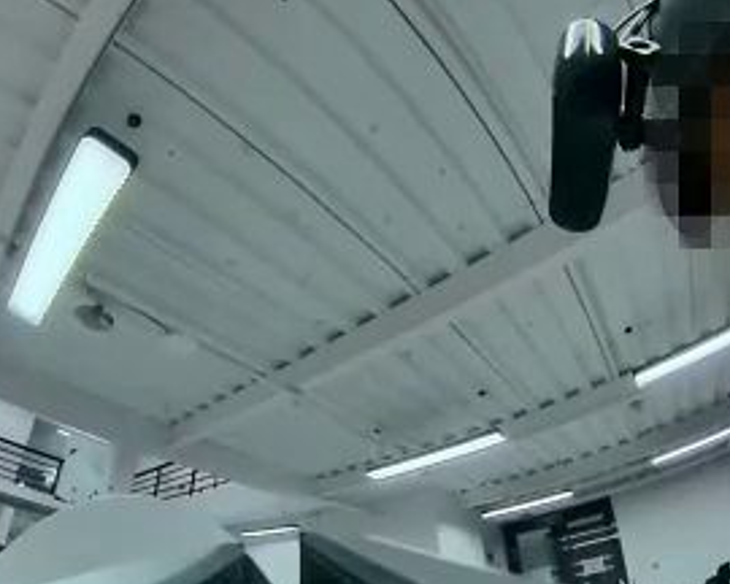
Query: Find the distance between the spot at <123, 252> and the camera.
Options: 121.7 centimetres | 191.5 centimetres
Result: 191.5 centimetres
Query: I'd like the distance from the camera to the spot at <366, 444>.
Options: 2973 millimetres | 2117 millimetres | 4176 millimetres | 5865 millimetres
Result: 4176 millimetres
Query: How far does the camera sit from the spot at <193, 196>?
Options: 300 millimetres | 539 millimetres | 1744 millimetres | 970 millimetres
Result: 1744 millimetres
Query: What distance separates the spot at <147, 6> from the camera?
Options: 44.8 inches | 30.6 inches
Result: 44.8 inches
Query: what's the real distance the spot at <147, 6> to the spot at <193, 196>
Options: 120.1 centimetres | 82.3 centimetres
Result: 82.3 centimetres
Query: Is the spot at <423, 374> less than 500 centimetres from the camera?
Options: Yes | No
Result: Yes
